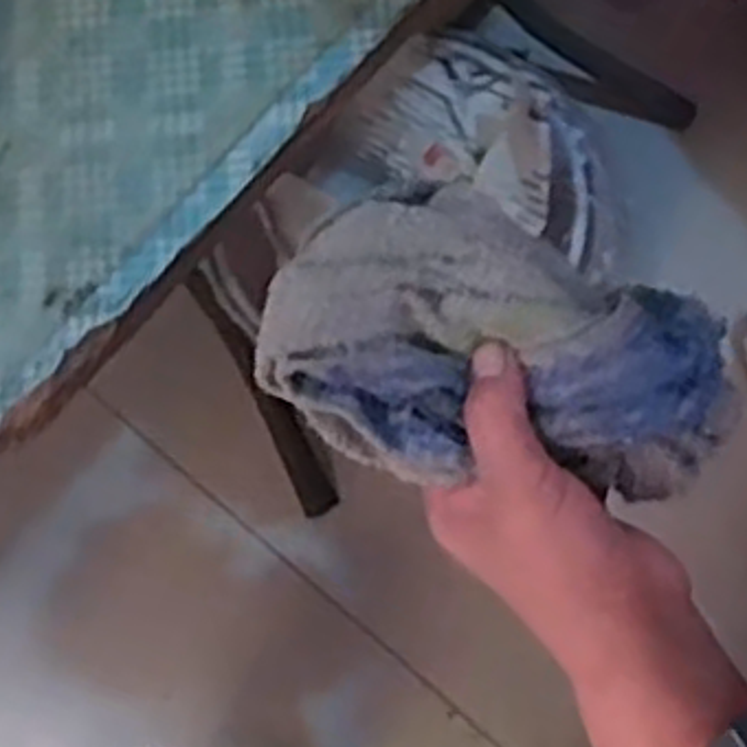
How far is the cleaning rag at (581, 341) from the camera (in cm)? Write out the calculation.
Edge pixels: (253, 350), (732, 388)
Actual span ≈ 17.0 cm
Span in pixels = √((732 − 253)² + (388 − 350)²) = 481 px
Focal length ≈ 1290 px
Depth = focal length × actual span / span in pixels = 1290 × 17.0 / 481 = 45.6 cm
